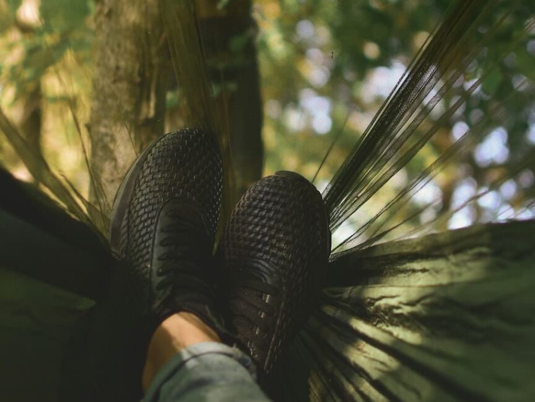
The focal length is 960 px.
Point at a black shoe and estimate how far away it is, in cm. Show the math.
Location: (171, 226)
Endpoints: (163, 319), (174, 132)
Size in pixels = √((174 - 163)² + (319 - 132)²) = 187 px
True size ≈ 18.0 cm
Distance from the camera = focal length × true size / size in pixels = 960 × 18.0 / 187 = 92.4 cm
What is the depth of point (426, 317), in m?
0.783
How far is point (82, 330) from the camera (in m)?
0.828
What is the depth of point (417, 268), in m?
0.811
